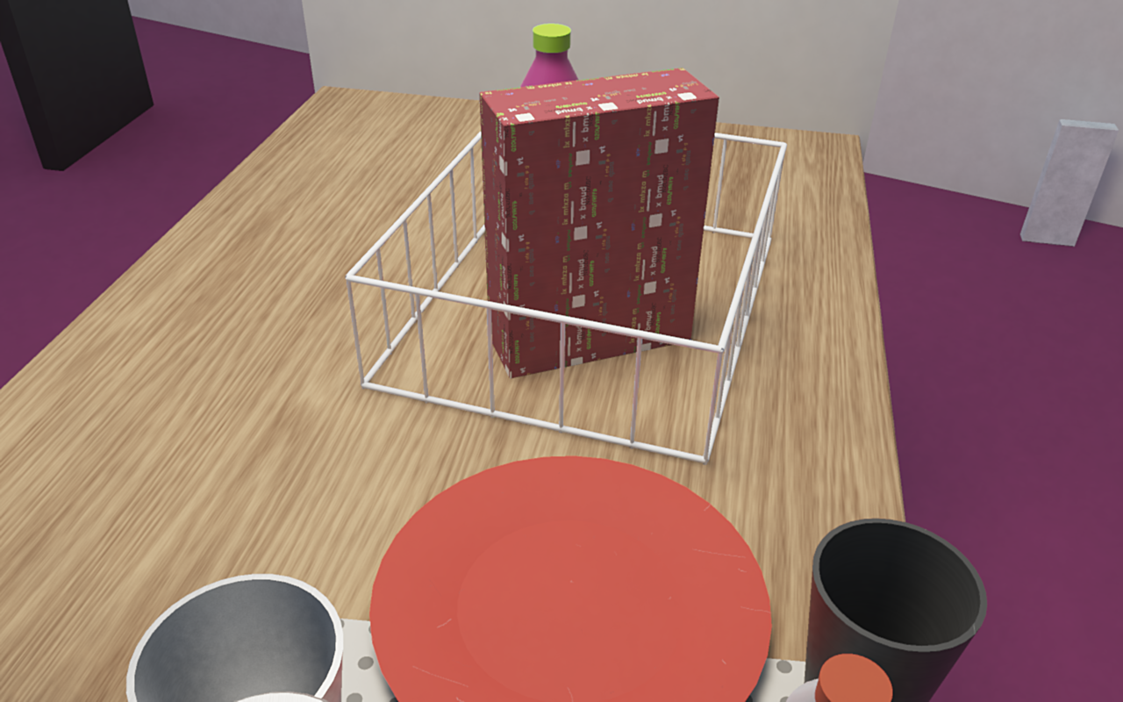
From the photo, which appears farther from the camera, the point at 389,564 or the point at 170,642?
the point at 389,564

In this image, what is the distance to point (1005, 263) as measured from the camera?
8.466 ft

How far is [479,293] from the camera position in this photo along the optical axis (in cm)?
84.4

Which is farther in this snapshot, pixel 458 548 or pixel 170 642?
pixel 458 548

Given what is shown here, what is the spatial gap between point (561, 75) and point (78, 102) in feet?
8.87

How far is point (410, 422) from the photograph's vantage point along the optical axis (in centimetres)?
70.5

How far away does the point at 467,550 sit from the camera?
0.60 m

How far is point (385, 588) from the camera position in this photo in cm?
56.5

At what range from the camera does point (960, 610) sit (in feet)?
1.55

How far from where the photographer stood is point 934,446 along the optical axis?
1.99m

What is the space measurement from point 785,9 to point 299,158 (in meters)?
0.56

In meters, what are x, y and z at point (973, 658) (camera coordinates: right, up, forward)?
(0.676, -0.505, 1.579)

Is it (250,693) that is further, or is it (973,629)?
(250,693)

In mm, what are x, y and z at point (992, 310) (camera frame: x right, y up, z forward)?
(1076, 102, 2400)

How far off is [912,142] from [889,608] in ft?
8.69

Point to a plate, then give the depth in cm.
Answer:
(569, 591), 57.7 cm

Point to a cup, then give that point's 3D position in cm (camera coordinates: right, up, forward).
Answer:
(893, 604), at (17.7, -13.5, 51.2)

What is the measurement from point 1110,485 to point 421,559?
1773mm

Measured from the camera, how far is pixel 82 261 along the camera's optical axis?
2523 mm
